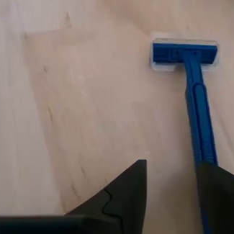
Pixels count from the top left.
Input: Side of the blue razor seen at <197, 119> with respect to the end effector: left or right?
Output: Right
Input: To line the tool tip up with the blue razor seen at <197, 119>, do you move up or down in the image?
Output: Up
